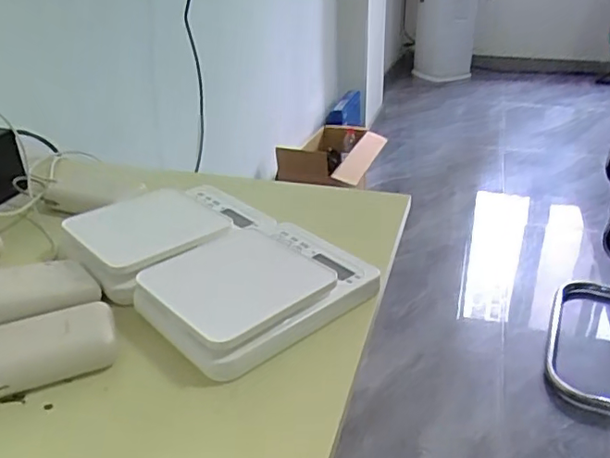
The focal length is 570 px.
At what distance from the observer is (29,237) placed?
61.6 cm

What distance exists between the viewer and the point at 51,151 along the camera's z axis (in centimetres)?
82.6

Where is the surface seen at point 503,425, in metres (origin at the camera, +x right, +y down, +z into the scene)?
(0.462, 0.456, 1.310)

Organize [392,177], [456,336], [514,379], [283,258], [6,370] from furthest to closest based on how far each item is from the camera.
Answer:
[392,177], [456,336], [514,379], [283,258], [6,370]

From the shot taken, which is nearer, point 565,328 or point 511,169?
point 565,328

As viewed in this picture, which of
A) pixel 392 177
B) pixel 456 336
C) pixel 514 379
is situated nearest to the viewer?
pixel 514 379

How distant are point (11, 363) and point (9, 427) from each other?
0.043 meters

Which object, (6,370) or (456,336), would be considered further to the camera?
(456,336)

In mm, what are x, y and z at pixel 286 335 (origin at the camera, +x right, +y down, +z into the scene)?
(-14, 82, 443)

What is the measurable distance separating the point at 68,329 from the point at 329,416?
8.53 inches

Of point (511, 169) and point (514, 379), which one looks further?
point (511, 169)

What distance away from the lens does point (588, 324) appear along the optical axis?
1.607m

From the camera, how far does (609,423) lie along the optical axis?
1289 millimetres

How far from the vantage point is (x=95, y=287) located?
493mm

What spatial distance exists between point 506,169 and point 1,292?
2553 mm

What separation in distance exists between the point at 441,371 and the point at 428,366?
3.8cm

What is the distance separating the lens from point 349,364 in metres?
0.495

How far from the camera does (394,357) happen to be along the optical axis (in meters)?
1.524

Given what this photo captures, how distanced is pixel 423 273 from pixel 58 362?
1.565m

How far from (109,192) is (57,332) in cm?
27.1

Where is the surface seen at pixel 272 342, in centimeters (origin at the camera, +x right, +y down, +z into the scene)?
(-2.4, 8.6, 43.3)

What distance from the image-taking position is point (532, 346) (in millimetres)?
1554

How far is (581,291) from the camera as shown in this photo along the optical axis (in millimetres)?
1703
